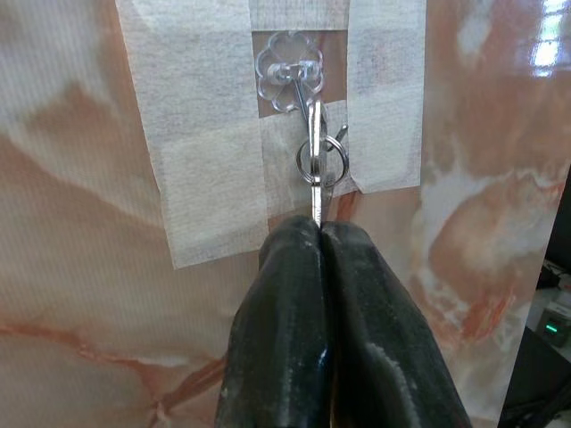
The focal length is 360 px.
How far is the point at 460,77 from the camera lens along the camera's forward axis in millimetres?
137

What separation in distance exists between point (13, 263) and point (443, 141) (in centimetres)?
15.0

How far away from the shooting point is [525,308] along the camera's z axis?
0.22m

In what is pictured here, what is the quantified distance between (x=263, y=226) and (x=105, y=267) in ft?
0.16

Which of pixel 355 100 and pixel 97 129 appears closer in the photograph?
pixel 97 129

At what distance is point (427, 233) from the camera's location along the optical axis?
0.16 meters

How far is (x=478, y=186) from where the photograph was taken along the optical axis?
0.536ft

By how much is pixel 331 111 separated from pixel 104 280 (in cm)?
8.7

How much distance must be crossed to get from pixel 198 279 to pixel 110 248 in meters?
0.03

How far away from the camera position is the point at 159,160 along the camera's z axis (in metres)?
0.10

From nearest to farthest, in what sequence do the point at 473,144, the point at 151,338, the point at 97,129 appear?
the point at 97,129 → the point at 151,338 → the point at 473,144

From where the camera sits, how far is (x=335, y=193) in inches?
5.08

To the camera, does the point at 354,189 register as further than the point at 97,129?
Yes

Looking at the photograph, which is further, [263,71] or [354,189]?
[354,189]

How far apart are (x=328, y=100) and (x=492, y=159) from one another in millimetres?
93

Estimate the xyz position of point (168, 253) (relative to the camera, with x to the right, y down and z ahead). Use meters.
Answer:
(-0.035, 0.014, 0.111)

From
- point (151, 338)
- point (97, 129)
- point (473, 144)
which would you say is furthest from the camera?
point (473, 144)

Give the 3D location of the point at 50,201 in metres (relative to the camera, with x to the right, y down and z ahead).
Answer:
(-0.060, -0.002, 0.094)

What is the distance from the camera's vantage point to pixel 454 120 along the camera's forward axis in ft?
0.47

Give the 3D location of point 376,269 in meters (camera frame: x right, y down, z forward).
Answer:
(0.018, 0.012, 0.070)

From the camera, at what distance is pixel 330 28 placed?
0.356ft

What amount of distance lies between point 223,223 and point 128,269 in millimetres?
31

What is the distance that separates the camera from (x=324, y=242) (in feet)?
0.30
